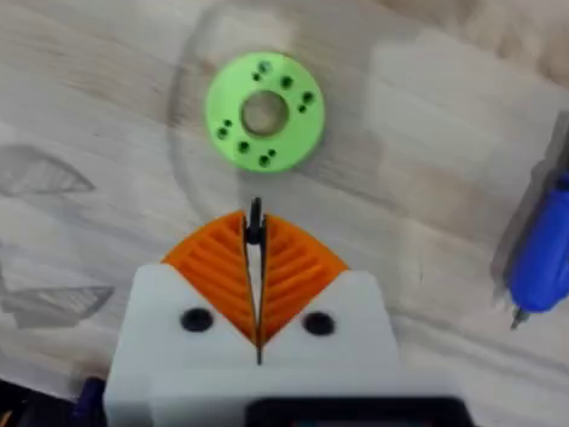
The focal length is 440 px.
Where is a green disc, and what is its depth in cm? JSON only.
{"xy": [259, 73], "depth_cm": 31.3}
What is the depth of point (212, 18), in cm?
31.8
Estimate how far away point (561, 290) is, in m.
0.344
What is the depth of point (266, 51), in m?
0.325
